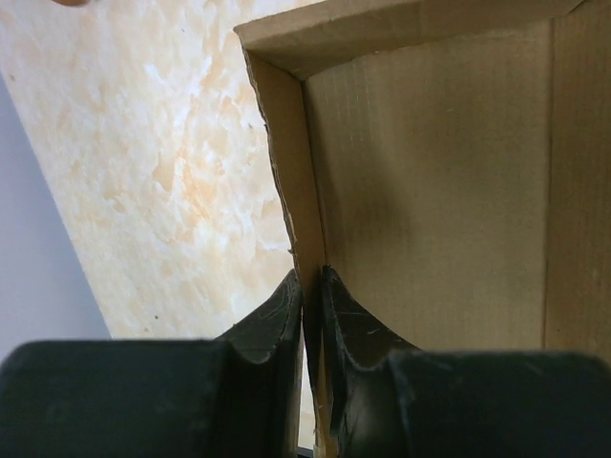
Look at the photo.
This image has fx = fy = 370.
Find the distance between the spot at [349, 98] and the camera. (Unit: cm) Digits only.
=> 14.5
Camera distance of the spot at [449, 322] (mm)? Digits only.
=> 166
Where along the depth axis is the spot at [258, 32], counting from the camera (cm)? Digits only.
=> 10.6
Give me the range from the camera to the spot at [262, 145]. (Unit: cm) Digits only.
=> 22.2
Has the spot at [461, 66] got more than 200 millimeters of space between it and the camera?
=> No
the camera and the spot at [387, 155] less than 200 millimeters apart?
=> Yes
